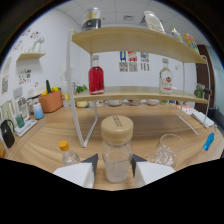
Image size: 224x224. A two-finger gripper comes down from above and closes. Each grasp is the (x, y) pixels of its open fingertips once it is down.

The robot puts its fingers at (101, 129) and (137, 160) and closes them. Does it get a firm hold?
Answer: Yes

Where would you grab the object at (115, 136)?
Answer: [[95, 143], [139, 141]]

